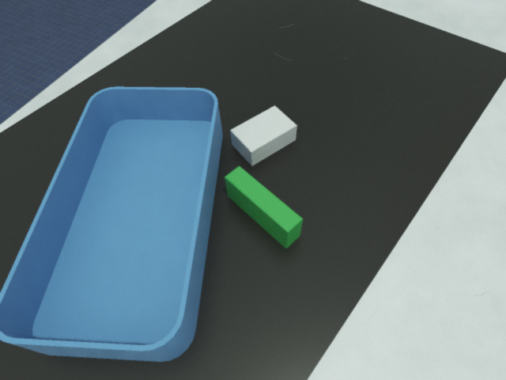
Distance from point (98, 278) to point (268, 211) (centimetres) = 12.5
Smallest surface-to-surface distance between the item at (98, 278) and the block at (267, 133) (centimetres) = 0.9
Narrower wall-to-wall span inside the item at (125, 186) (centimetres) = 10.2
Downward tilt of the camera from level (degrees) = 56
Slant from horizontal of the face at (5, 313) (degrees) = 90
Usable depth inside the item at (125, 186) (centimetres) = 3.5
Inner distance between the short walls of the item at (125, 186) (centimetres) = 19.6
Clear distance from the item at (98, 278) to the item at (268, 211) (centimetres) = 1.1
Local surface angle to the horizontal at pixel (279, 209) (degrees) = 0
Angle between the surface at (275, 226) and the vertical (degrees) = 1
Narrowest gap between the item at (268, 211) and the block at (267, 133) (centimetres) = 2.1
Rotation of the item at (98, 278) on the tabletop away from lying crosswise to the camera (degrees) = 87
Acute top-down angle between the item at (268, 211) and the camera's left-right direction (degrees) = 46
